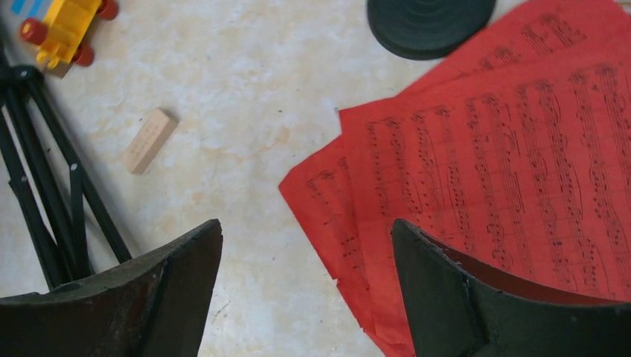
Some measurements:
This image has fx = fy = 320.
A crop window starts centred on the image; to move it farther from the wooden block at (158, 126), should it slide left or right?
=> Right
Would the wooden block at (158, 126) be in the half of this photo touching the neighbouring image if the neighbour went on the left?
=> Yes
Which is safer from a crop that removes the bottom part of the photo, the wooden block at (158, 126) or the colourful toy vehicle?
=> The colourful toy vehicle
